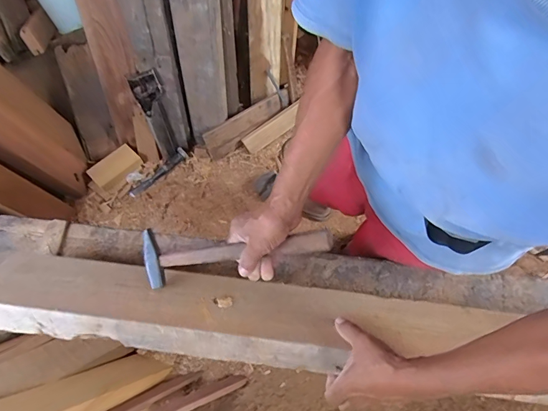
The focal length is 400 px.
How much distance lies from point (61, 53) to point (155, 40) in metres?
0.355

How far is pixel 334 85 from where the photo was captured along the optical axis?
18.56 inches

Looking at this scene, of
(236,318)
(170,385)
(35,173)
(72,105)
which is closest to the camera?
(236,318)

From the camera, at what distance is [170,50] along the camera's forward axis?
1122 millimetres

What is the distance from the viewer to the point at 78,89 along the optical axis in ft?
4.263

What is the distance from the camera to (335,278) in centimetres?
70.5

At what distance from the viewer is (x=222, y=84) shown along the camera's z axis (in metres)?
1.217

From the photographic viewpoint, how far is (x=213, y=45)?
3.615ft

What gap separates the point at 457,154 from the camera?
34.9 centimetres

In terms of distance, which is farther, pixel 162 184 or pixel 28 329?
pixel 162 184

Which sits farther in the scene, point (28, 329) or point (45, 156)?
point (45, 156)

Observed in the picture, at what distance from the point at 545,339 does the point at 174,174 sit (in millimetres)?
1166

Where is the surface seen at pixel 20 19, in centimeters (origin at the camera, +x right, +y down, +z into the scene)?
(-78.6, -57.6, 123.7)

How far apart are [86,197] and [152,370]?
590mm

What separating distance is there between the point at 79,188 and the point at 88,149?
5.34 inches

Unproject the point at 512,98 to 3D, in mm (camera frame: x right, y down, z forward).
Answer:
(158, -71, 264)

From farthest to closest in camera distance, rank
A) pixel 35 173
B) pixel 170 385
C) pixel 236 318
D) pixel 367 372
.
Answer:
pixel 35 173
pixel 170 385
pixel 236 318
pixel 367 372

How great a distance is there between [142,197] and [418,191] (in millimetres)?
1067

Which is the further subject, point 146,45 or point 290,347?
point 146,45

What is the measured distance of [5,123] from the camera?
3.496 ft

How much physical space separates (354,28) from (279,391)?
2.970 feet

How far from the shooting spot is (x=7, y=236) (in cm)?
73.4

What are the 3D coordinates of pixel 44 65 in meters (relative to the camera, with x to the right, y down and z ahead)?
(-0.740, -0.453, 1.288)
